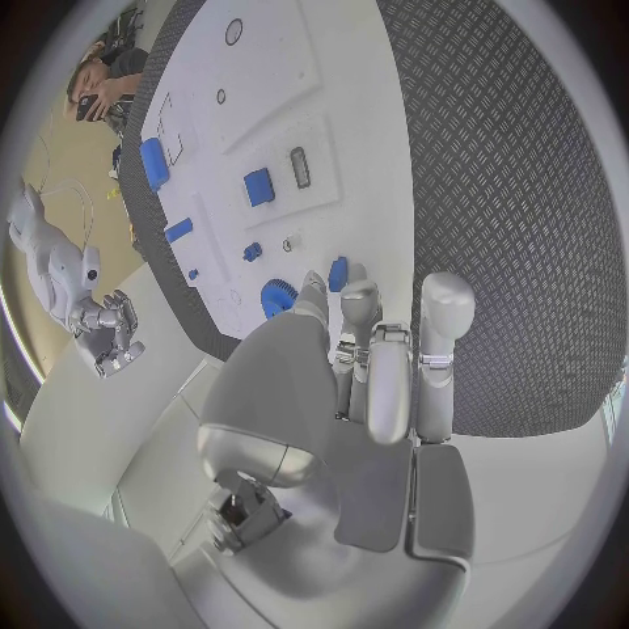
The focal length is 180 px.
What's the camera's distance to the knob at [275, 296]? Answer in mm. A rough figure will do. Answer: roughly 197 millimeters
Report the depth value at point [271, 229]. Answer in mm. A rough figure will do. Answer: roughly 164 millimeters
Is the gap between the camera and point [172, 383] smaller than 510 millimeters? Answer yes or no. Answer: no
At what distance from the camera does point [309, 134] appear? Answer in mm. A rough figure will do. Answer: roughly 99 millimeters
